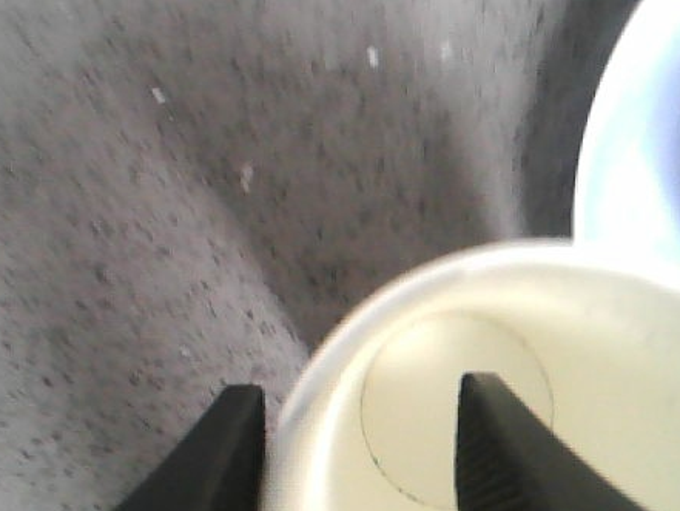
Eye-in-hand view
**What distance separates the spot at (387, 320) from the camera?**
0.189 m

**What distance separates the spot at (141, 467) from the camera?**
0.236 m

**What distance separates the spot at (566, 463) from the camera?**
0.091 m

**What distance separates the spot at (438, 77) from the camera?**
0.233 m

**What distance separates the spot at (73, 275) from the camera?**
0.238 m

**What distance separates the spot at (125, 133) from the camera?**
0.238 m

